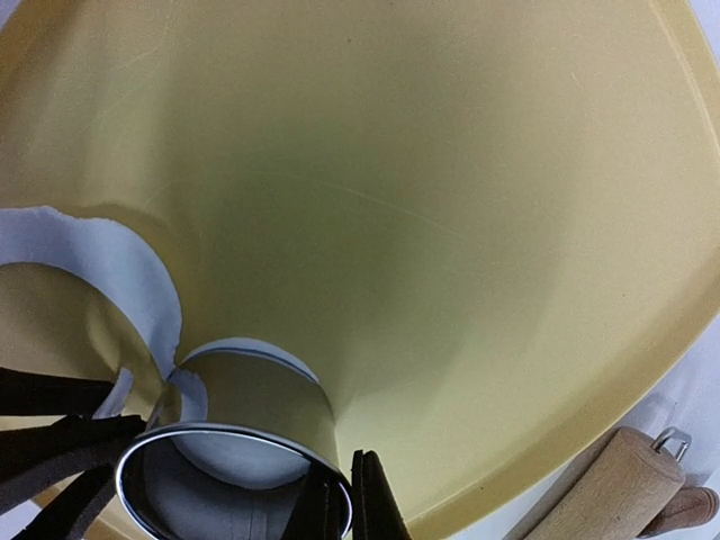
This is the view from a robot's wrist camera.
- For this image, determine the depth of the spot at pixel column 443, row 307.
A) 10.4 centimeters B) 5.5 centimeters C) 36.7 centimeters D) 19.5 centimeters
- A) 10.4 centimeters
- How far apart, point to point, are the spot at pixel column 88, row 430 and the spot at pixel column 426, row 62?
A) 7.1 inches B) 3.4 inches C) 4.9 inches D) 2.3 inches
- C) 4.9 inches
